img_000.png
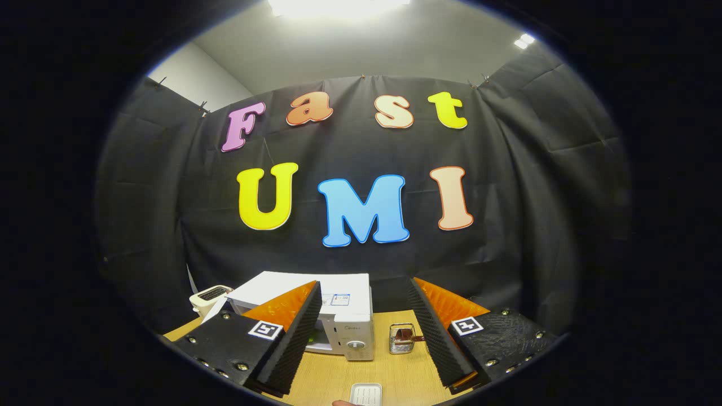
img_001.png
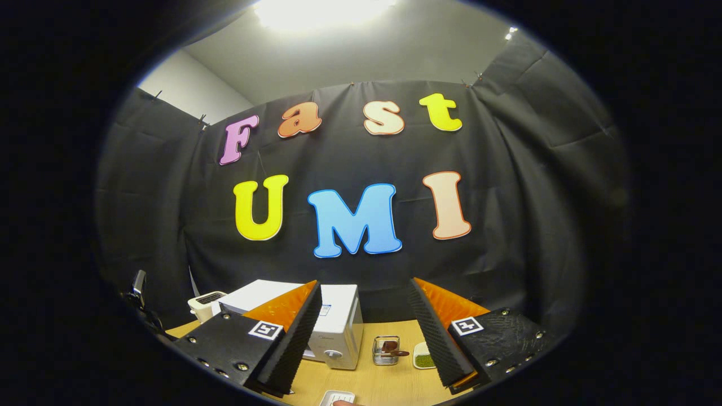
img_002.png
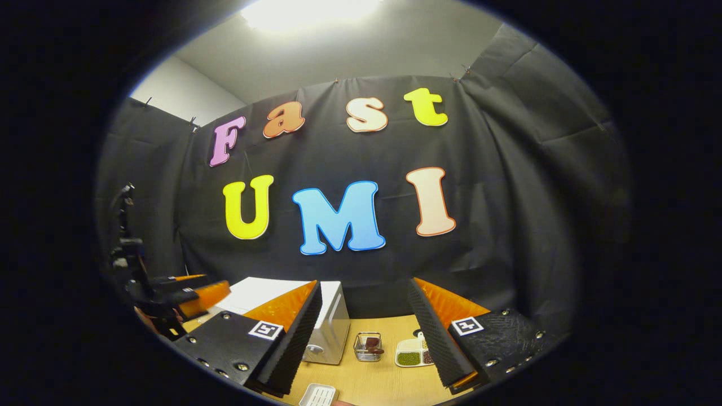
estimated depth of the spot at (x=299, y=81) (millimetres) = 1502
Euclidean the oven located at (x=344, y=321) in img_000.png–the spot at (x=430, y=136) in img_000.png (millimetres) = 847
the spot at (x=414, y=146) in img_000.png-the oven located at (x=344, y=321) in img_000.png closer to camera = oven located at (x=344, y=321) in img_000.png
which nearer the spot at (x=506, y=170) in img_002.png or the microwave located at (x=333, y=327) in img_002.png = microwave located at (x=333, y=327) in img_002.png
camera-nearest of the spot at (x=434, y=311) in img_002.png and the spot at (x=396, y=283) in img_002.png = spot at (x=434, y=311) in img_002.png
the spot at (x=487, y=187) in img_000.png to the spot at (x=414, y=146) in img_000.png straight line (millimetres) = 410
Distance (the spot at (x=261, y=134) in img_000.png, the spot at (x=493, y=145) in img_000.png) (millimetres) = 1157
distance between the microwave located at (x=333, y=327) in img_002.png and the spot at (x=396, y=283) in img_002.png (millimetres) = 369
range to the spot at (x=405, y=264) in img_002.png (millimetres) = 674
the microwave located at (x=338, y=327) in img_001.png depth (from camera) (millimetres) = 304
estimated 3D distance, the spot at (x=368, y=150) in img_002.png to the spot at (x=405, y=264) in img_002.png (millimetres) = 557
